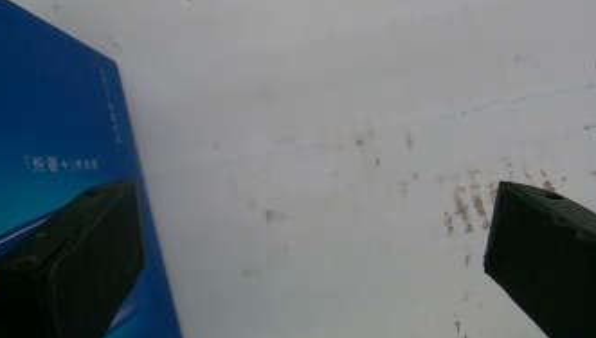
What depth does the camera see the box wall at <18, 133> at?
About 14.6 cm
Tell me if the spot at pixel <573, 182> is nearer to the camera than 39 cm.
Yep
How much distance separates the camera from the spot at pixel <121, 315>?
About 19.3 cm
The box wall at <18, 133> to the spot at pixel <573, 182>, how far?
About 30.7 cm
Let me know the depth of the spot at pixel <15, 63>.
About 15.3 cm
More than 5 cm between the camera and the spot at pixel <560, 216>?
Yep
